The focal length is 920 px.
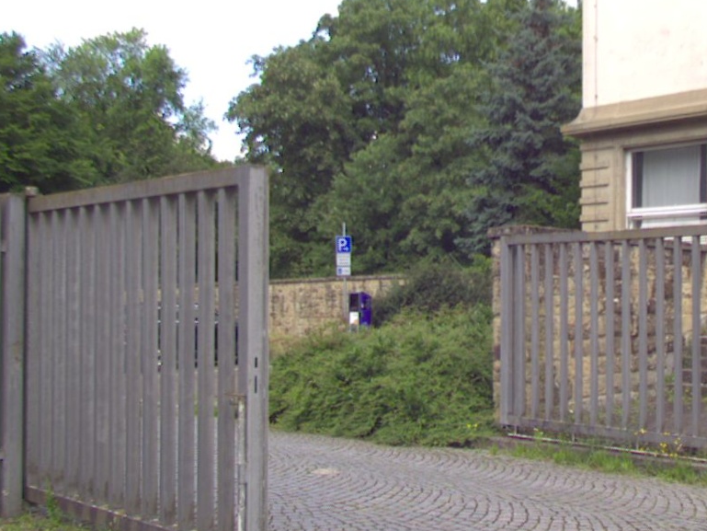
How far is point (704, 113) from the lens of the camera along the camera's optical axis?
51.0 ft

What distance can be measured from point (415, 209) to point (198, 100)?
38454 mm

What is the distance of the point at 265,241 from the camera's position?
4889 millimetres

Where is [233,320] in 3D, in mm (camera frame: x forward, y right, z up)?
(5054, -639, -292)

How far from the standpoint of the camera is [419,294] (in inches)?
857

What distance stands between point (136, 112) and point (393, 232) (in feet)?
129

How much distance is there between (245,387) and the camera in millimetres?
4823

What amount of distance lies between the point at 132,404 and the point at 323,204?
43476mm

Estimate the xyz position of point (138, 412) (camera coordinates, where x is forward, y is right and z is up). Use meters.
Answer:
(5.75, -1.29, -0.87)

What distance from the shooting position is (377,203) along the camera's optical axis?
136 feet

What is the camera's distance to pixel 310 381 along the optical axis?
40.7ft

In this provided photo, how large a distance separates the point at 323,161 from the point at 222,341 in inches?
1766

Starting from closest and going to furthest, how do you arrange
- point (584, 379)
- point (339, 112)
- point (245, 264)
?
point (245, 264) < point (584, 379) < point (339, 112)

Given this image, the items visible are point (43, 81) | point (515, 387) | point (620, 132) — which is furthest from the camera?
point (43, 81)

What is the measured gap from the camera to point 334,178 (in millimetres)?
50078

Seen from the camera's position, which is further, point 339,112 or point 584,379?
point 339,112

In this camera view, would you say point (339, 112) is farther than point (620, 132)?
Yes

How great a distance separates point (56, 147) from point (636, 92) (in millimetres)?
42726

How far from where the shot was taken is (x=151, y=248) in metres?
5.62

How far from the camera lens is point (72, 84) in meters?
70.2

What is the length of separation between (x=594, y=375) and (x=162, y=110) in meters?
65.4

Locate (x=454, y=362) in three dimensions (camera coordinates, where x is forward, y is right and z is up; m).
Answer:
(11.46, 1.28, -1.18)

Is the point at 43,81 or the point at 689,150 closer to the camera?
the point at 689,150
